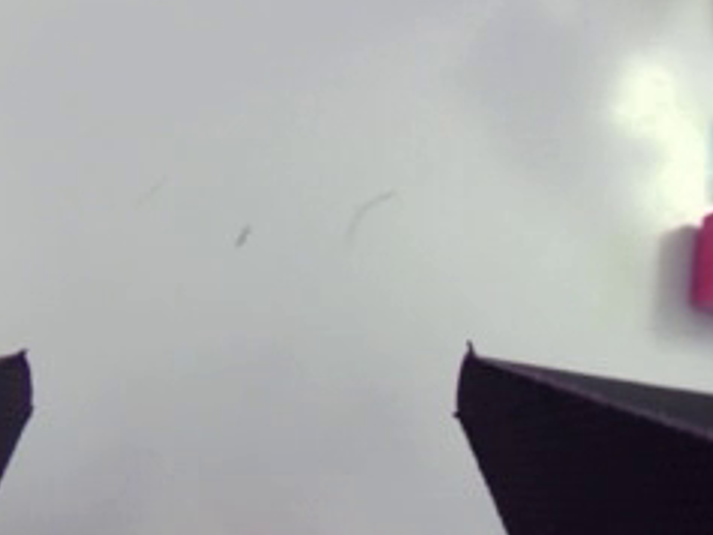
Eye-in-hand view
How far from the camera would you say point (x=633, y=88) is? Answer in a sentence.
The distance between the lens and point (x=633, y=88) is 225 mm.
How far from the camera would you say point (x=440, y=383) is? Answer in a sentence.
The distance between the lens and point (x=440, y=383) is 200 mm.
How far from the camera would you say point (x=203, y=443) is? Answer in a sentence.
The distance between the lens and point (x=203, y=443) is 189 mm.
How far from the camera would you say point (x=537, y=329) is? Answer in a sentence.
The distance between the lens and point (x=537, y=329) is 207 mm.
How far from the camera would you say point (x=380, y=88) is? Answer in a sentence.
The distance between the lens and point (x=380, y=88) is 212 mm.
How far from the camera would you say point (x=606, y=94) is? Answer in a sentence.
The distance between the lens and point (x=606, y=94) is 223 mm.
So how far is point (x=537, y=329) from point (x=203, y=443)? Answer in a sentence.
Point (x=537, y=329) and point (x=203, y=443) are 105 mm apart.
